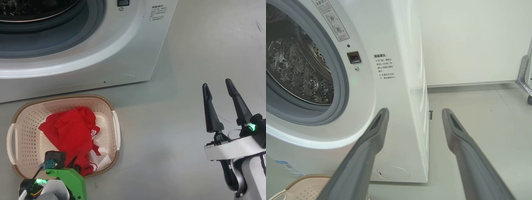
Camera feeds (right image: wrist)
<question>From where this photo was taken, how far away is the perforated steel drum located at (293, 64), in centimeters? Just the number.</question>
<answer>59.6</answer>
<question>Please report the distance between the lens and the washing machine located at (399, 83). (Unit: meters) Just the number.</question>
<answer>0.263</answer>
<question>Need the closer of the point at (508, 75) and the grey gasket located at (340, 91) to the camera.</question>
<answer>grey gasket located at (340, 91)</answer>
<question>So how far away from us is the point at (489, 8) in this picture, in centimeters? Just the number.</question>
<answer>68.0</answer>
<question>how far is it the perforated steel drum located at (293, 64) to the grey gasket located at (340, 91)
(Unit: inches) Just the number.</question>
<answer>17.2</answer>
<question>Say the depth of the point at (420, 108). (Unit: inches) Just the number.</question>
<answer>15.6</answer>
